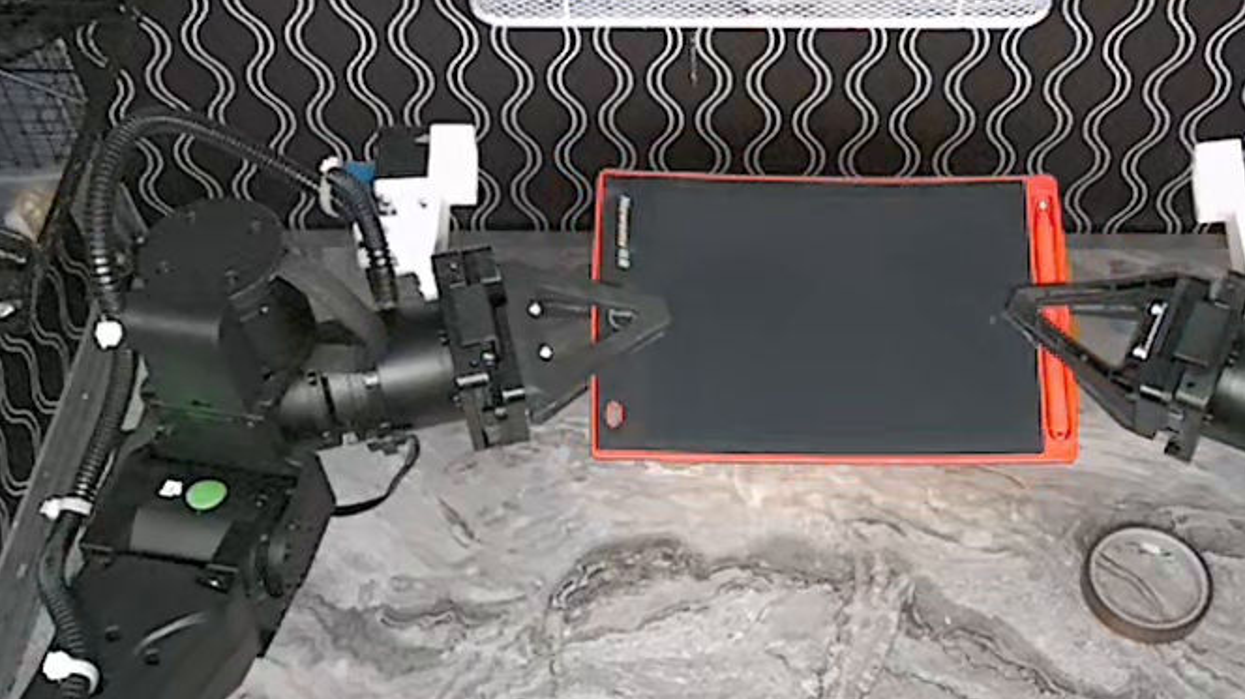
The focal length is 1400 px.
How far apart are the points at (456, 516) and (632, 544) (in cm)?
13.5
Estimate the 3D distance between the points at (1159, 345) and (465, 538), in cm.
58.3
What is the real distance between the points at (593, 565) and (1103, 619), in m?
0.368
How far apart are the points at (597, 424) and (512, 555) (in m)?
0.420
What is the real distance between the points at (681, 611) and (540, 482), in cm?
15.7
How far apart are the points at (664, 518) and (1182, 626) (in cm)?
37.8
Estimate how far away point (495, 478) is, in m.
1.070
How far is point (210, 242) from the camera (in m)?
0.548
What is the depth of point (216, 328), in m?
0.523
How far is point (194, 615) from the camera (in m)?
0.520
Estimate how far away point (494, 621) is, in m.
0.998
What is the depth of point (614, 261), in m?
0.656
